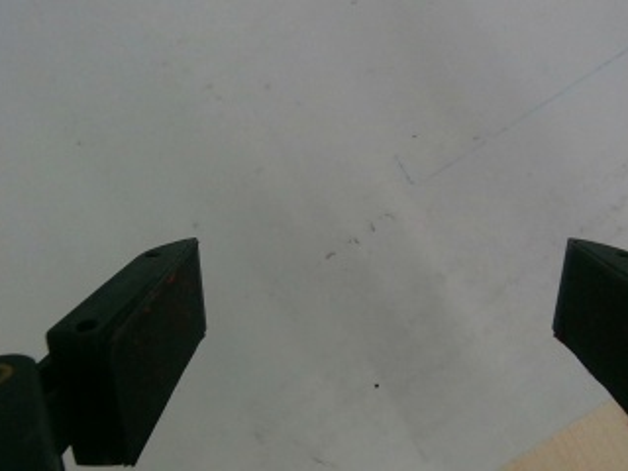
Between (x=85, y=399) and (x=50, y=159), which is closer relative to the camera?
(x=85, y=399)

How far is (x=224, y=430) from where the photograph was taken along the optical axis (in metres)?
0.183

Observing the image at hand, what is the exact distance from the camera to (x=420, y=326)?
17.8 cm

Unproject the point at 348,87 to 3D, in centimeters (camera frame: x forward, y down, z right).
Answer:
(17.7, -6.2, 1.5)

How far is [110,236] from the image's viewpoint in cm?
18.3

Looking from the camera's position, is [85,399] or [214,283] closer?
[85,399]

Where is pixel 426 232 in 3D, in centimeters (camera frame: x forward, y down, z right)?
(17.7, -0.1, 4.7)

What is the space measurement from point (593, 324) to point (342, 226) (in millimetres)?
107

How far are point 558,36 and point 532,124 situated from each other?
0.039 m

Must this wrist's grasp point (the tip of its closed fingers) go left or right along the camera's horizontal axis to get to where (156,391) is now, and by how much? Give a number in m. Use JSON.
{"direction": "left", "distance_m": 0.044}

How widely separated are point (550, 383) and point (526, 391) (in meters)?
0.011

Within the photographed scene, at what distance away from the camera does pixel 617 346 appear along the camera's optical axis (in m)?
0.077

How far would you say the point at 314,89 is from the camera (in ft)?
0.581

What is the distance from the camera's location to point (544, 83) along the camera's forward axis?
0.173 metres

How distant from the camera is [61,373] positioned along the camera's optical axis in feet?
0.212

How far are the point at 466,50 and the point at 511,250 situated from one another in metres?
0.086

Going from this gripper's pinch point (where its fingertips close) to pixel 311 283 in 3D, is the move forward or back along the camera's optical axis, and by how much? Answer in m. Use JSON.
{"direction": "forward", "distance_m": 0.068}

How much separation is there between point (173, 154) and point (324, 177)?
6.4 cm

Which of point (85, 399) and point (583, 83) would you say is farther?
point (583, 83)

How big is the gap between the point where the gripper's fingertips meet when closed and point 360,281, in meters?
0.068

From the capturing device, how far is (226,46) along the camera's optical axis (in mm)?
179

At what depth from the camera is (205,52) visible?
17.9 centimetres

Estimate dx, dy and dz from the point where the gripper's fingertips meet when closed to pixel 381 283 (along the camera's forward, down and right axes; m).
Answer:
(0.066, 0.014, 0.013)

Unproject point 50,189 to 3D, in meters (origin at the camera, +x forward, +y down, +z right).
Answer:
(0.184, -0.019, -0.110)

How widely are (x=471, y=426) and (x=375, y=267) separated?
8.0 cm
